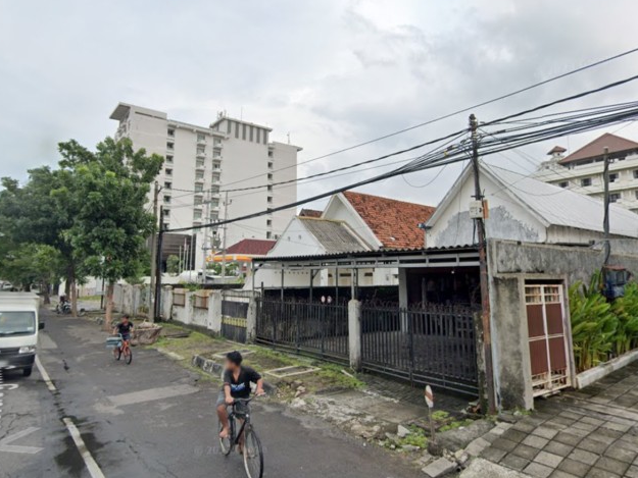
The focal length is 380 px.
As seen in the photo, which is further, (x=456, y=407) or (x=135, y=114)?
(x=135, y=114)

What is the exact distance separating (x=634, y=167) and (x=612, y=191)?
322 centimetres

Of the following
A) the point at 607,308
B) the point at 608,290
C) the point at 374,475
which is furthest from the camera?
the point at 608,290

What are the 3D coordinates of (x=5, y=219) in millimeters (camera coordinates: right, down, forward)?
(-15821, -925, 24018)

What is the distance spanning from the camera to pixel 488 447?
4566 mm

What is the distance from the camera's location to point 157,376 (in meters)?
10.6

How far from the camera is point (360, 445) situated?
531 centimetres

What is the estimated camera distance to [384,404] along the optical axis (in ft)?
22.4

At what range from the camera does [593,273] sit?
29.7 ft

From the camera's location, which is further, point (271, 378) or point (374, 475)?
point (271, 378)

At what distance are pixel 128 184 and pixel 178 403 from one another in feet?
47.7

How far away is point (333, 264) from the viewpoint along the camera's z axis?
11.4 m

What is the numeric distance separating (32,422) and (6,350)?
13.2 feet

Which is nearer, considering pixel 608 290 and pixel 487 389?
pixel 487 389

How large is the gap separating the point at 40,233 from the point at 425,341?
78.8 ft

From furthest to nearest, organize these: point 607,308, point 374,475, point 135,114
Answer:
1. point 135,114
2. point 607,308
3. point 374,475

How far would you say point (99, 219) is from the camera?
2008cm

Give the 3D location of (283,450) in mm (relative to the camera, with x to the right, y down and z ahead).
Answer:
(-419, 2911, 5364)

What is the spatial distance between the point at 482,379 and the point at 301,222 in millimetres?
15063

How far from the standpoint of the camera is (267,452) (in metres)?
5.41

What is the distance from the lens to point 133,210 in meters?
20.5

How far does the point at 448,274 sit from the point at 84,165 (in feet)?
56.9

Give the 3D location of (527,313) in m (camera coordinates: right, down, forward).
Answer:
(3.45, 1.23, 5.73)
